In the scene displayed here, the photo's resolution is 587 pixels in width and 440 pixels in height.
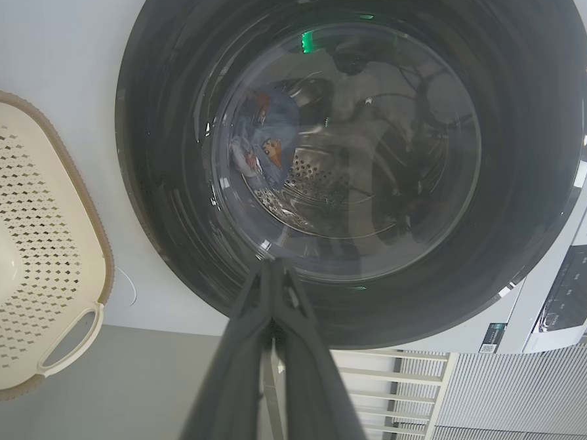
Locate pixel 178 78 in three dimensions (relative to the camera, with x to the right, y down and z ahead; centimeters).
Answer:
(-10.7, -13.2, 28.7)

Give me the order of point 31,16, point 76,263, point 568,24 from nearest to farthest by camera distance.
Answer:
point 568,24
point 31,16
point 76,263

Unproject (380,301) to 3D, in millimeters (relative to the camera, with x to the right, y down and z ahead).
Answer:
(106, 100, 397)

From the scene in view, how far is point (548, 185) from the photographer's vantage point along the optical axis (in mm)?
277

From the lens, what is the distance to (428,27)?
0.892ft

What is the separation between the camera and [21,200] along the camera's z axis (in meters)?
0.383

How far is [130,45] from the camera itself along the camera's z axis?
0.909ft

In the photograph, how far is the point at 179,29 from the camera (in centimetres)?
26.3

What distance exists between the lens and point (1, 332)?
14.17 inches

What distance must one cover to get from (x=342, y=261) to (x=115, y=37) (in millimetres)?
353

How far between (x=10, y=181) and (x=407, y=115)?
18.43 inches

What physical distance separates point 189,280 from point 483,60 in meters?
0.381

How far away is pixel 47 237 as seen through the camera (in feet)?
1.340

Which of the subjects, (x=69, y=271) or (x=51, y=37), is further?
(x=69, y=271)

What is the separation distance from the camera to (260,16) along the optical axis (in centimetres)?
27.0

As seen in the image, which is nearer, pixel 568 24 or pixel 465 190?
pixel 568 24

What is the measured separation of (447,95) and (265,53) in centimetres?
17.9

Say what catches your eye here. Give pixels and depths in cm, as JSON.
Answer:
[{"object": "door", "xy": [157, 177], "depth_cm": 33.5}]
